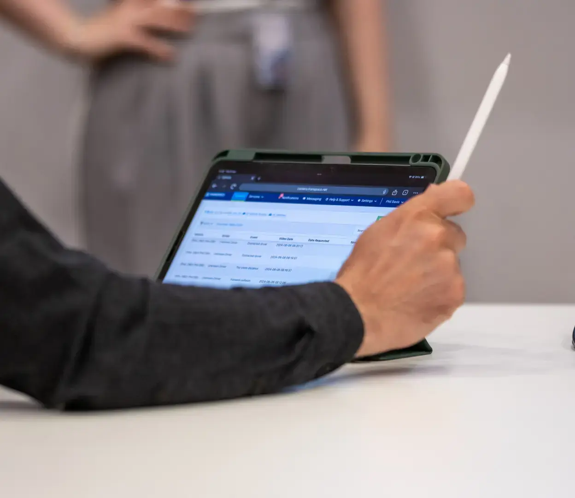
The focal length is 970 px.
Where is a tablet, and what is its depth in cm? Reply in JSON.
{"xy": [290, 217], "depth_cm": 101.5}
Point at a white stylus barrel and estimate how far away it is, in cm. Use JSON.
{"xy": [479, 119], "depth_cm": 90.8}
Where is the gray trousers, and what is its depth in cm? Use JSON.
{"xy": [195, 126], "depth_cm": 151.0}
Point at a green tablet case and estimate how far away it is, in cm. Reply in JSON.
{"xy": [335, 158], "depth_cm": 104.3}
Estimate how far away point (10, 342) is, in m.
0.77
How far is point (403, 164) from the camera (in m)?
0.99
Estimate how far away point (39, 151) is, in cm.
198.7
